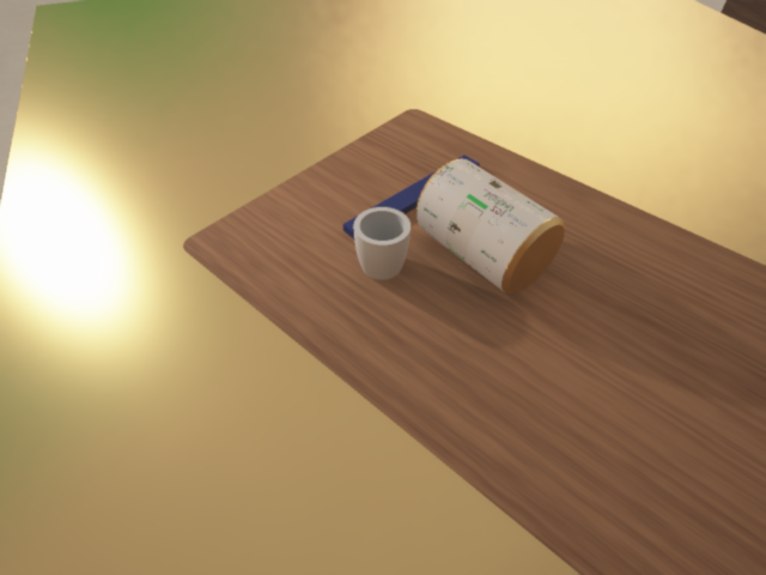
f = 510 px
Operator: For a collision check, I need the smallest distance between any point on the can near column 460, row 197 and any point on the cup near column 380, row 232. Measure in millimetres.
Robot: 19 millimeters.
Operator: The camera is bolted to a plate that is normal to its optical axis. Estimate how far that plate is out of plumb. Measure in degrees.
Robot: 48 deg.
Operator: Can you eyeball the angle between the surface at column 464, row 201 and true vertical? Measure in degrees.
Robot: 53 deg.
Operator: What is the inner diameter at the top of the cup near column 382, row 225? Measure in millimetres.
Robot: 38 millimeters.
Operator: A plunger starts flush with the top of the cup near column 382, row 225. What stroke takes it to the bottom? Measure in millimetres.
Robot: 43 millimeters.
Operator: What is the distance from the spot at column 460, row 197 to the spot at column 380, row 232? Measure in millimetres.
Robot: 79 millimeters.
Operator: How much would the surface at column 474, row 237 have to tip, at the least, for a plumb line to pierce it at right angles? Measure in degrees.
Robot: 67 deg.
